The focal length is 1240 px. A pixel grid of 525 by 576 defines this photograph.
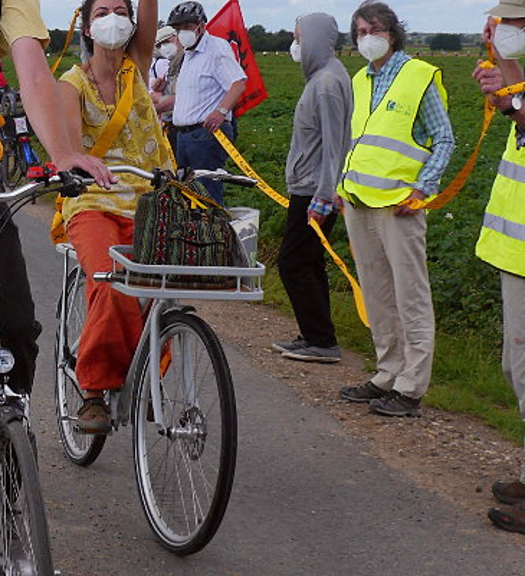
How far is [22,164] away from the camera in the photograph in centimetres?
1849

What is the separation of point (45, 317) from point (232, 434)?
462 cm

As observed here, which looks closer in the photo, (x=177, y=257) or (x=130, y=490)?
(x=177, y=257)

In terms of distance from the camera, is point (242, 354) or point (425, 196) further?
point (242, 354)

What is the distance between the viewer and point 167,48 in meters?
11.5

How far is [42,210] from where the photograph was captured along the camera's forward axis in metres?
15.9

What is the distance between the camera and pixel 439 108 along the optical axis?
22.7 ft

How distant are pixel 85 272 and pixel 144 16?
1.15 meters

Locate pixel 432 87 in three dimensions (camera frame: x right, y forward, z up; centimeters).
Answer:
(94, 695, 111)

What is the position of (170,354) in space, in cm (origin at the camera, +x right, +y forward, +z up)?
(-37, 496, -27)

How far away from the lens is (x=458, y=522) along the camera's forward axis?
539cm

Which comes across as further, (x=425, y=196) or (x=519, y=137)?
(x=425, y=196)

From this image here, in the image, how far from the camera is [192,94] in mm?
9840

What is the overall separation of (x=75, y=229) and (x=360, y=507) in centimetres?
173

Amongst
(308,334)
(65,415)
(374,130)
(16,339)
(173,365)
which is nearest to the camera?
(16,339)

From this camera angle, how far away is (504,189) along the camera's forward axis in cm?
532

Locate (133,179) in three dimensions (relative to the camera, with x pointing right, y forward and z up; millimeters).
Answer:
(-565, 5393, 474)

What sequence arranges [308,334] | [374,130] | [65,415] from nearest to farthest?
[65,415]
[374,130]
[308,334]

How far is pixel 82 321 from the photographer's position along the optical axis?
19.5 feet

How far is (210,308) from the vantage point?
9.53 metres

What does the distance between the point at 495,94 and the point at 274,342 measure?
13.8 feet

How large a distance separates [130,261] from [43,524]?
147 cm

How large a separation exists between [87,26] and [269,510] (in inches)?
89.3
